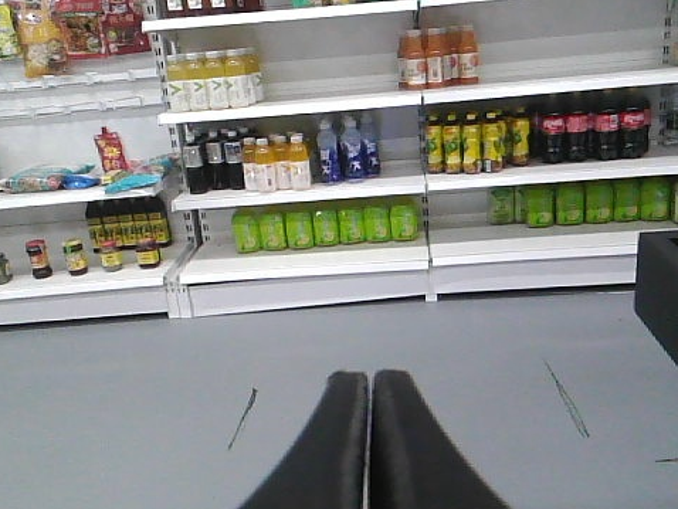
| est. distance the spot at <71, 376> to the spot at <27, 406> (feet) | 0.6 |
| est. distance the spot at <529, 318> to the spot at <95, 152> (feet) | 5.8 |
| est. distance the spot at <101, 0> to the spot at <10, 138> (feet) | 2.2 |
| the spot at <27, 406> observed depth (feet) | 6.8 |
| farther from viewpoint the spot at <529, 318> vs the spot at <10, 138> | spot at <10, 138> |
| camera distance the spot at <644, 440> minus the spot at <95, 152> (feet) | -3.8 |
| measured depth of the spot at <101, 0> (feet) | 8.3 |
